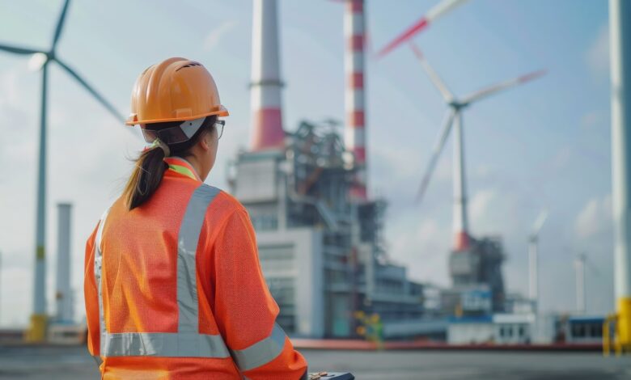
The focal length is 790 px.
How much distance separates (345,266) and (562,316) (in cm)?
1527

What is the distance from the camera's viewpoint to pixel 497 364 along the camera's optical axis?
576 inches

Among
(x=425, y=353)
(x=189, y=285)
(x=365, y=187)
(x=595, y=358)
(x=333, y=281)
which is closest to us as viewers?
(x=189, y=285)

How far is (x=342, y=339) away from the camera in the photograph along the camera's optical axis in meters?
46.9

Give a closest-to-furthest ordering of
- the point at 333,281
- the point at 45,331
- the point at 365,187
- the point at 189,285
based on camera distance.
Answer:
1. the point at 189,285
2. the point at 45,331
3. the point at 333,281
4. the point at 365,187

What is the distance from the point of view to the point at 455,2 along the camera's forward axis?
33.0 m

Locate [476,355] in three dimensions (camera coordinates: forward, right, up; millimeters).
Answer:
(19266, 3946, -4045)

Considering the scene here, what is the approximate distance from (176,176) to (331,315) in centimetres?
4824

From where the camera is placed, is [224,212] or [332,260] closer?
[224,212]

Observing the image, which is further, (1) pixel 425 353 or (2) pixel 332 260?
(2) pixel 332 260

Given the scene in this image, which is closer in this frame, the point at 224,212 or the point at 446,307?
the point at 224,212

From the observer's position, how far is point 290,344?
1.66m

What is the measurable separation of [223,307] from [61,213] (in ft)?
133

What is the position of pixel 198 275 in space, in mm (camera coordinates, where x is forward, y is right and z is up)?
(1639, -243, -177)

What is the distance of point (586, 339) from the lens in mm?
33719

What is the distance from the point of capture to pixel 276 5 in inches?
2074

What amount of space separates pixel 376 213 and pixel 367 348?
114 feet

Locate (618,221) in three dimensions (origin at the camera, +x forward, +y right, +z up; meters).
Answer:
(18.02, 6.93, -0.71)

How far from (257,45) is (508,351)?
33788 millimetres

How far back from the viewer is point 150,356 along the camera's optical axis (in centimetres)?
166

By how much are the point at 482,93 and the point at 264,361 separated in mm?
53199

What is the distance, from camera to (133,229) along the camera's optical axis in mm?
1740

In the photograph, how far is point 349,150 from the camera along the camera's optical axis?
57719mm
